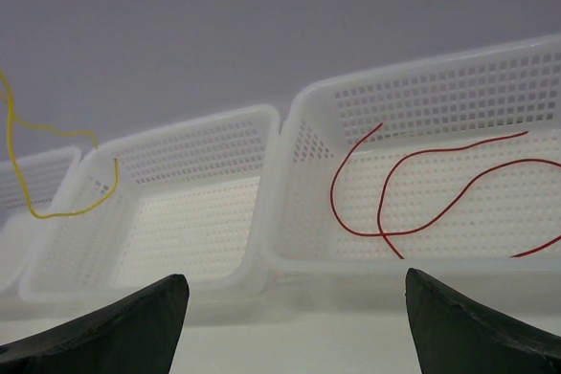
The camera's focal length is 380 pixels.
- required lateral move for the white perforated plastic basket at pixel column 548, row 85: right
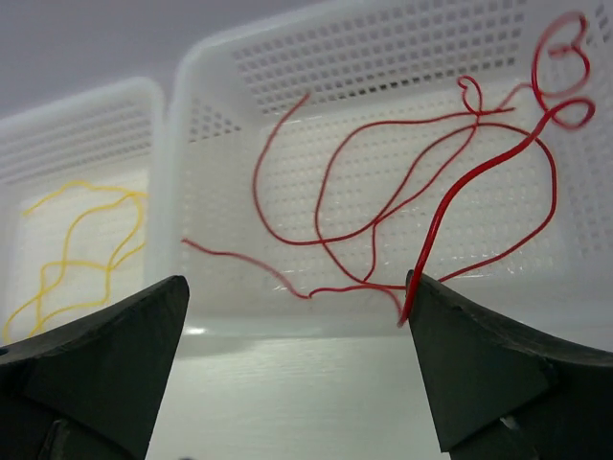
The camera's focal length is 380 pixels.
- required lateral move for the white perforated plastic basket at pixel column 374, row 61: right
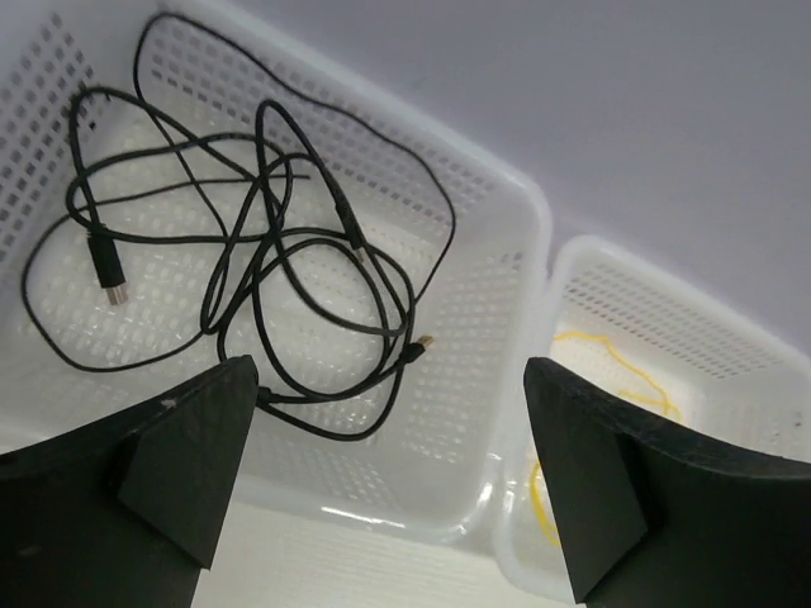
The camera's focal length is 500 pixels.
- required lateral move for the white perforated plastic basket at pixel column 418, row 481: right
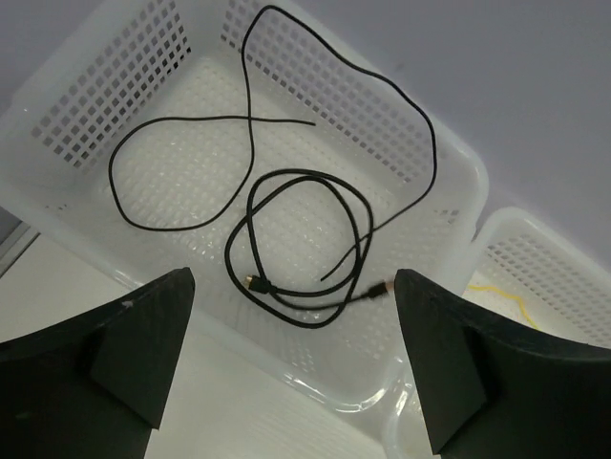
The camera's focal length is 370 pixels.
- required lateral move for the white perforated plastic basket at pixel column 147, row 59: left
